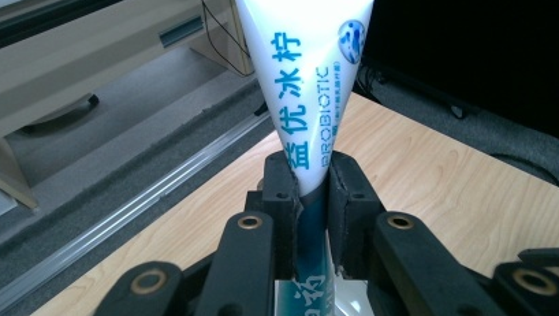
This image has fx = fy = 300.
The depth of the surface at <17, 119> exceeds that of the surface at <89, 10> by 26.5 cm.
The depth of the surface at <146, 78> exceeds that of the surface at <242, 43> by 26.7 cm.
The depth of the surface at <216, 45> exceeds that of the surface at <17, 190> by 49.1 cm.
From the look of it, the surface at <520, 177> is 40.4 cm from the camera.
A straight line from the surface at <242, 43> to the surface at <216, 45> would be 20.2 cm long.
